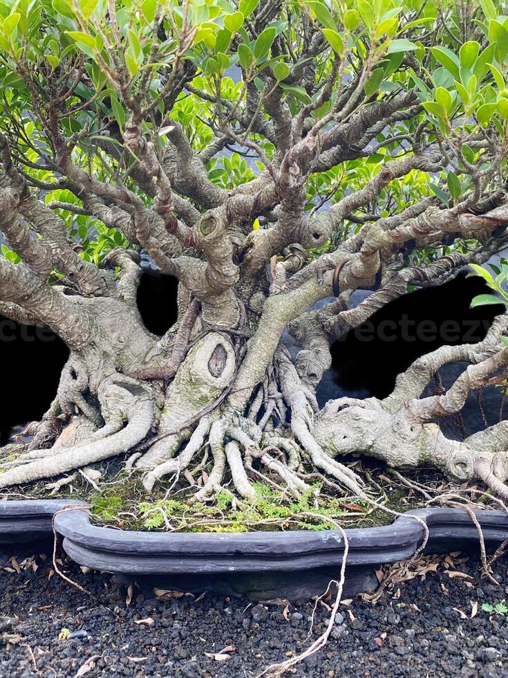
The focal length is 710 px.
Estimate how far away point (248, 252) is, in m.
1.051
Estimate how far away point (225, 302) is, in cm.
103.0
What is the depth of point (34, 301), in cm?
92.9
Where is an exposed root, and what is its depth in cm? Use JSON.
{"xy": [180, 459], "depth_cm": 91.2}
